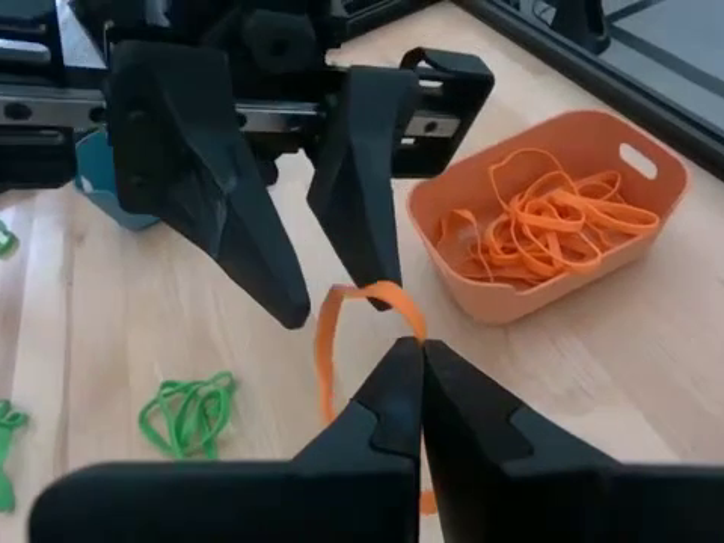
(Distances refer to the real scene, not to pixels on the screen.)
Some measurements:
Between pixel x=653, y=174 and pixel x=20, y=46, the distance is 0.340 meters.
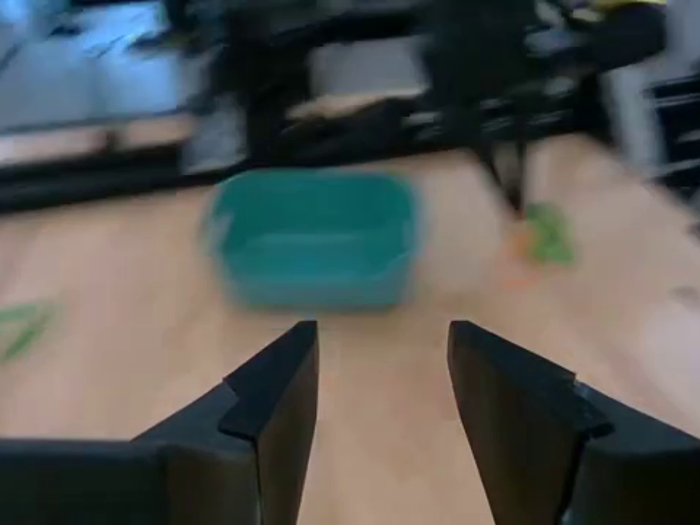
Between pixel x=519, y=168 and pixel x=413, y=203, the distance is 0.079 meters.
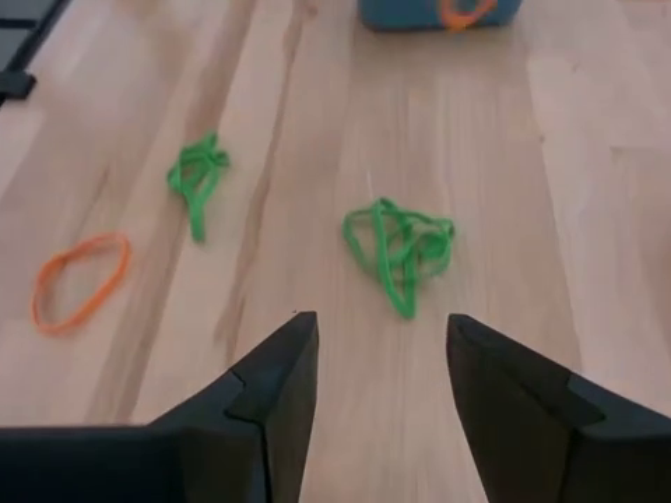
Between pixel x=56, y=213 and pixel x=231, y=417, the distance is 0.308 meters.
